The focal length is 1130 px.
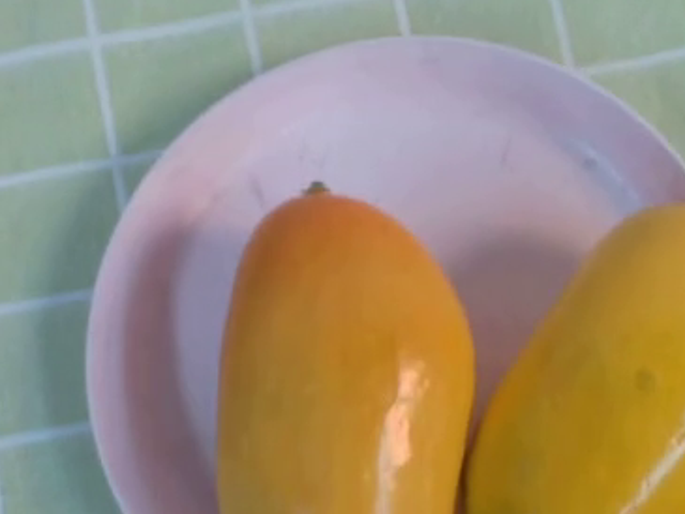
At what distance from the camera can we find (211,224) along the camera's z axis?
1.133ft

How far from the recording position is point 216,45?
364mm

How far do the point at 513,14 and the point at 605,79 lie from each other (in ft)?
0.117

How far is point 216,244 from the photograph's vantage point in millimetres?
344

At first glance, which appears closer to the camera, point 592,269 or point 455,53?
point 592,269

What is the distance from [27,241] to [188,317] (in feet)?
0.182

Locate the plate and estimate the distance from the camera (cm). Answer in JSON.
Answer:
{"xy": [408, 109], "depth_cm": 34.6}

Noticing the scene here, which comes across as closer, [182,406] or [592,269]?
[592,269]

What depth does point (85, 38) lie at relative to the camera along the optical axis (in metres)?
0.369

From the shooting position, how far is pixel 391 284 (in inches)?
10.84

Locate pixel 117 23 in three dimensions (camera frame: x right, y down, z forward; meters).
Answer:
(-0.069, -0.072, 0.369)

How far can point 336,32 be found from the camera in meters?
0.362

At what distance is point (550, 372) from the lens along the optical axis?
274mm

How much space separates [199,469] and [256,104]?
0.351ft

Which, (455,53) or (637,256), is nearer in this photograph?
(637,256)

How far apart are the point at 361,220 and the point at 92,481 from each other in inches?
4.51

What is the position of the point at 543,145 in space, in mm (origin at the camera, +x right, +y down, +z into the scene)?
(61, -34, 342)

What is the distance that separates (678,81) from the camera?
34.7cm
